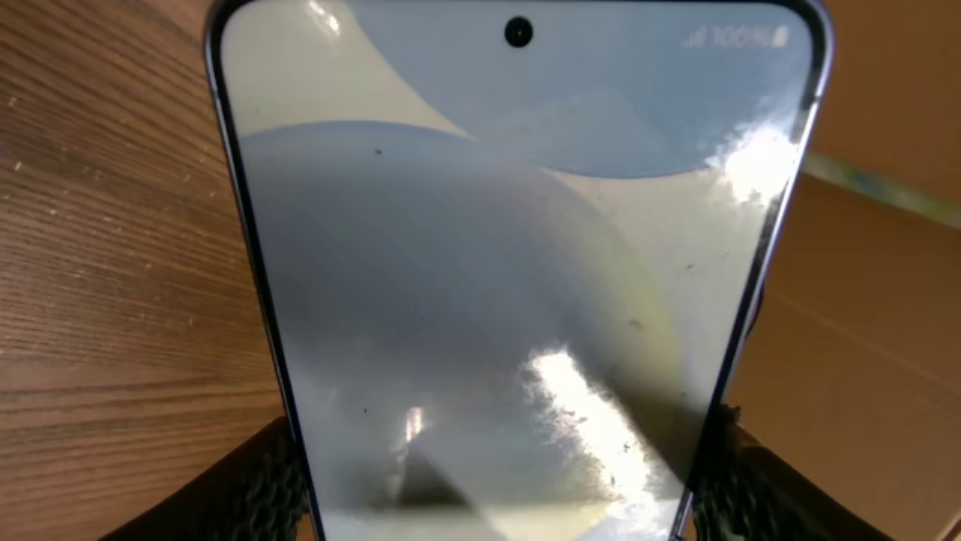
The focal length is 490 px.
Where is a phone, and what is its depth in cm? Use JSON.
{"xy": [515, 160], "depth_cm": 6.3}
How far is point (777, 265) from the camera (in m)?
0.86
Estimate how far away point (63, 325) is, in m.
0.21
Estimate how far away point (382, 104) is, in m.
0.06
